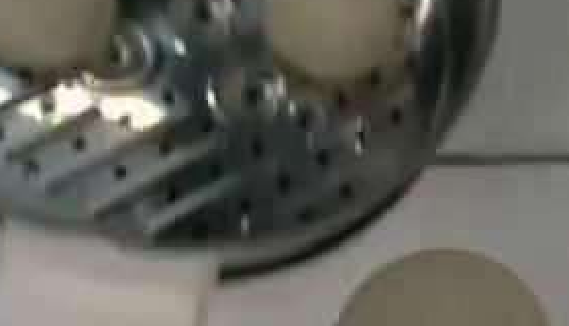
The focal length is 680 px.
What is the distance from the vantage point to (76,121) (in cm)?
36.7

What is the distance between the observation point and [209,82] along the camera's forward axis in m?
0.382

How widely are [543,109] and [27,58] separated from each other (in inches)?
15.82

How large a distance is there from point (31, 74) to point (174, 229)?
105 mm

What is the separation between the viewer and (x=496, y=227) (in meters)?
0.526

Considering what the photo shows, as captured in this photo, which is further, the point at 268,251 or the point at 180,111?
the point at 180,111

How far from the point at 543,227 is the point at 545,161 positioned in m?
0.059

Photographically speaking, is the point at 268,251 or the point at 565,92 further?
the point at 565,92

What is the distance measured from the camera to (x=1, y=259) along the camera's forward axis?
0.299 m

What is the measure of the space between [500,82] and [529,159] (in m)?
0.072

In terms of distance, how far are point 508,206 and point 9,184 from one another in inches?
14.24

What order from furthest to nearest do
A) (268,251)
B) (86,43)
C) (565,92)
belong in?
(565,92) > (86,43) > (268,251)

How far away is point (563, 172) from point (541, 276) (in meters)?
0.096

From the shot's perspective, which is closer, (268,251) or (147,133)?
(268,251)

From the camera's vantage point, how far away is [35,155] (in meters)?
0.359

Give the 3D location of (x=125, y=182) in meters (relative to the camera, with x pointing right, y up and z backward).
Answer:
(-0.077, -0.011, -0.360)

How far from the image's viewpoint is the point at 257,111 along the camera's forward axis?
379 millimetres

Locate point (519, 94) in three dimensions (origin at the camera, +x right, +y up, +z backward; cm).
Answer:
(20.3, 6.0, -56.7)

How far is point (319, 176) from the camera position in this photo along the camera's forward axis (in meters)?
0.368

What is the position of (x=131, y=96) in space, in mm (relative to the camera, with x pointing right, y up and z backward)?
(-77, 33, -375)

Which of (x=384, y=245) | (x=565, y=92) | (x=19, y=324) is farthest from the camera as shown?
(x=565, y=92)

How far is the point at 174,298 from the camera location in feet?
0.980

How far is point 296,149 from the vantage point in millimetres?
373
